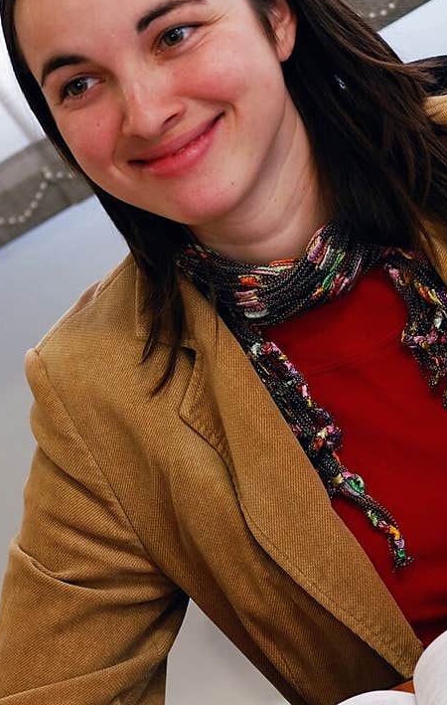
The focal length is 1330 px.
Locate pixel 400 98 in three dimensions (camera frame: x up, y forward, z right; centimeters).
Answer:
(22, 119, 16)

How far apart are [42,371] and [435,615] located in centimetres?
43

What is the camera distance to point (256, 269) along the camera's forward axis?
1.17 meters

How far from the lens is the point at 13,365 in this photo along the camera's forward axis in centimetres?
193

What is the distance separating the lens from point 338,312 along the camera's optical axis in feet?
3.90

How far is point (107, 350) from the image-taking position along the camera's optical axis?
123 cm

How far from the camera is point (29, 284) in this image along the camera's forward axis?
1.89 meters

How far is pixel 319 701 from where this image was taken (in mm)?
1240

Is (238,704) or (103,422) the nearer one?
(103,422)

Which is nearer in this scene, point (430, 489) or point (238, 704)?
point (430, 489)

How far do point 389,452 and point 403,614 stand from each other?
142mm

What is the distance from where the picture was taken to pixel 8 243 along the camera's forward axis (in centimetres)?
183

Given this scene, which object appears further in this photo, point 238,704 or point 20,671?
point 238,704

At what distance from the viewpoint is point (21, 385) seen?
6.38 ft

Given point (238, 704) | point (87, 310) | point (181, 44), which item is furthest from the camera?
point (238, 704)

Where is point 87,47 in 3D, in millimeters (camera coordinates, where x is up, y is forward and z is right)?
(240, 1070, -107)

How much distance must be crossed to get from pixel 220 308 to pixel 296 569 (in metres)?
0.25

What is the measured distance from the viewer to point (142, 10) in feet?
3.49

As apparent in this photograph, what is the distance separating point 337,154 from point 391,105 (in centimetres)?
7

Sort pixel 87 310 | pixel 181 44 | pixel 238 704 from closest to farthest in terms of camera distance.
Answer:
pixel 181 44 → pixel 87 310 → pixel 238 704

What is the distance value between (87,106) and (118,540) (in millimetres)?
381

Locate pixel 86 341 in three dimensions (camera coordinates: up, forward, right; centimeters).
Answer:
(1, 125, -13)

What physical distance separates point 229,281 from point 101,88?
20 centimetres
